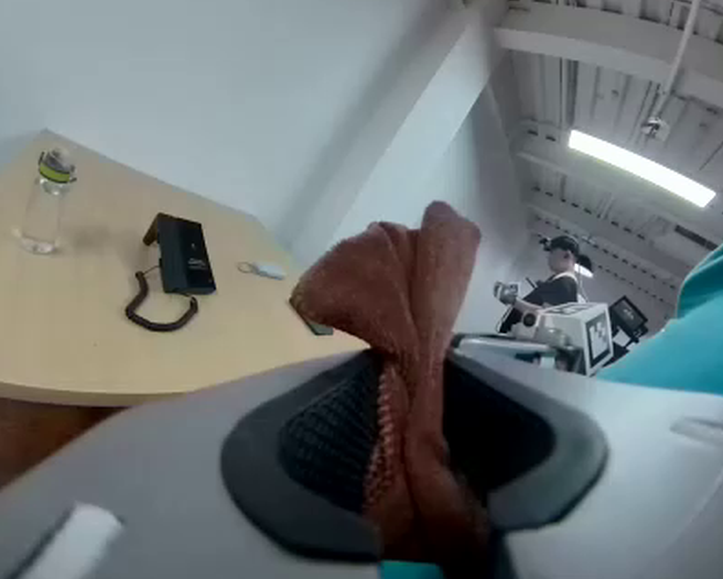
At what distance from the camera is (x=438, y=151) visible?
162.5 centimetres

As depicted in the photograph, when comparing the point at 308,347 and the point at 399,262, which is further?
the point at 308,347

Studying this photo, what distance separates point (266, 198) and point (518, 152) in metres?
3.095

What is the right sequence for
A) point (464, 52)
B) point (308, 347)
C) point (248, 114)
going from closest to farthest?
1. point (308, 347)
2. point (248, 114)
3. point (464, 52)

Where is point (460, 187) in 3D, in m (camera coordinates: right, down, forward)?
(1.009, -1.014, 2.557)

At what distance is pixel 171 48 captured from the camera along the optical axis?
0.653m

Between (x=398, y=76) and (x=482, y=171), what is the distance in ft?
5.818

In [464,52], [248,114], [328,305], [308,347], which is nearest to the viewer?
[328,305]

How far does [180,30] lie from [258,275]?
93.0cm

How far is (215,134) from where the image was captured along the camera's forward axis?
980 millimetres

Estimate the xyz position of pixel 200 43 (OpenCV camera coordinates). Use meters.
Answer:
(-0.637, -0.855, 0.697)

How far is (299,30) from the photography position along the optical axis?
855mm

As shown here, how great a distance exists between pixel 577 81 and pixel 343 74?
2.061m

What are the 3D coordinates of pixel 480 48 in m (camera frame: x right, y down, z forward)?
(0.765, -1.546, 1.253)

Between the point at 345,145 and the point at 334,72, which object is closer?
the point at 334,72

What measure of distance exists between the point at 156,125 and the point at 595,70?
2.839 meters

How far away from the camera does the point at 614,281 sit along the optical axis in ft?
12.403

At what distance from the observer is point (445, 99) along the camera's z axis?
1.373 m

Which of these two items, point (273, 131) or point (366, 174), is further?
point (366, 174)

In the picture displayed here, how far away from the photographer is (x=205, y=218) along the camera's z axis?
94.0cm

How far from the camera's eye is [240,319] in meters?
0.608

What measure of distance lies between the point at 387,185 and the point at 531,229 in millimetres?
4273

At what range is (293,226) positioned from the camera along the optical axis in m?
1.569
